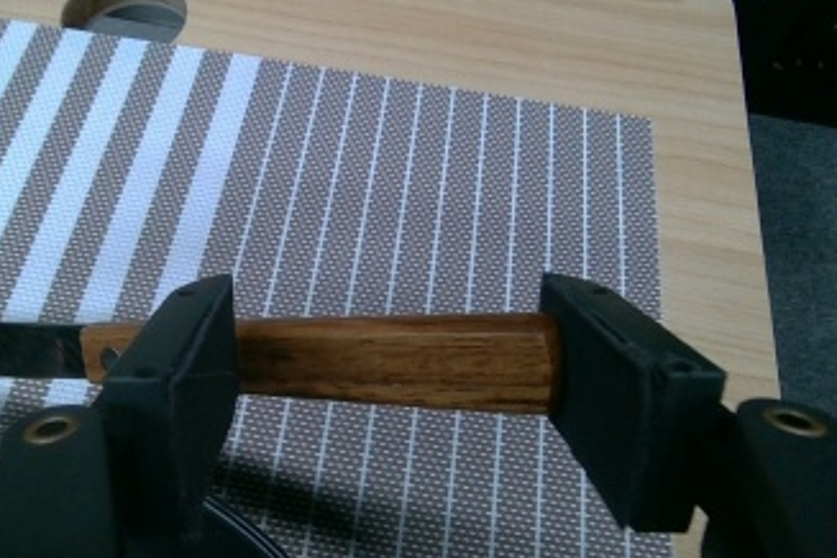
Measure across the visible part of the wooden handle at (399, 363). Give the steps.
Physical size ≈ 1.5 cm
Edges: (399, 318), (399, 403)
Size in pixels = 403 - 318 = 85 px
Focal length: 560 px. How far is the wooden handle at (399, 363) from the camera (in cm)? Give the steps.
Depth = focal length · physical size / size in pixels = 560 · 1.5 / 85 = 9.9 cm
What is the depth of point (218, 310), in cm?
8.8
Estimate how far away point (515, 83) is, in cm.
22.0
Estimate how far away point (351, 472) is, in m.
0.161
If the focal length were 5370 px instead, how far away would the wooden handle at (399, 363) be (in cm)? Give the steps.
Depth = focal length · physical size / size in pixels = 5370 · 1.5 / 85 = 94.8 cm
